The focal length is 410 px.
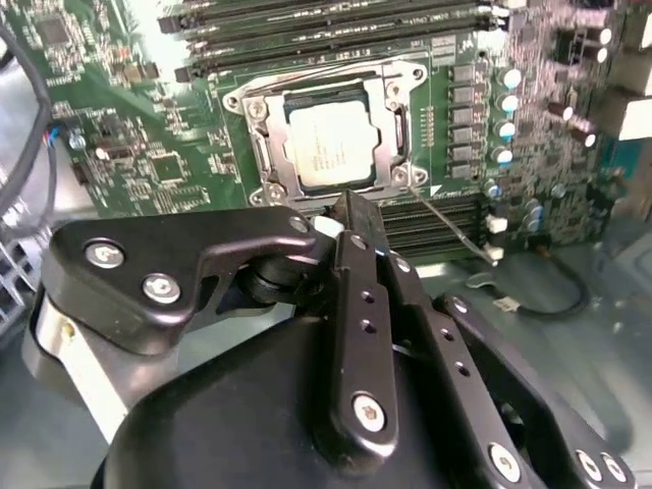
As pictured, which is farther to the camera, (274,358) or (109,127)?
(109,127)

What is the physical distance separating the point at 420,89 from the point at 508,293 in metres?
0.126

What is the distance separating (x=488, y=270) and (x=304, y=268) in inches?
7.13

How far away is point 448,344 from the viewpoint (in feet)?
0.292

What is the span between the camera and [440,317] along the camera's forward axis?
100 millimetres

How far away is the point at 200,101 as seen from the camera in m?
0.205

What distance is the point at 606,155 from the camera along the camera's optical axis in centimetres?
22.2

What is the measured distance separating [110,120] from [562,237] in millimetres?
274

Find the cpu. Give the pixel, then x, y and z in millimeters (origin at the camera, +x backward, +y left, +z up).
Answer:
(331, 146), at (-211, -4, 50)

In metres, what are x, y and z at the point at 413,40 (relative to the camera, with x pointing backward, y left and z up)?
(-0.190, -0.042, 0.096)

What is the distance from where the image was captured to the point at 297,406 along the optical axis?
0.066 metres

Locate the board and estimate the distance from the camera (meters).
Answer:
(154, 133), 0.214 meters

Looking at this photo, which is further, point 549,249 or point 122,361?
point 549,249

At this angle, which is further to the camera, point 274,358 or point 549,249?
point 549,249

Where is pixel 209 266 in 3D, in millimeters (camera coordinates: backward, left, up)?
(-87, 25, -5)

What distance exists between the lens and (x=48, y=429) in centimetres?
20.2

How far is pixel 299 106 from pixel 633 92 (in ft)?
0.517

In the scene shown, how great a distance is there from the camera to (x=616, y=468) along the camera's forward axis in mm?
80

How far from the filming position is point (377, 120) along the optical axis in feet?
0.672
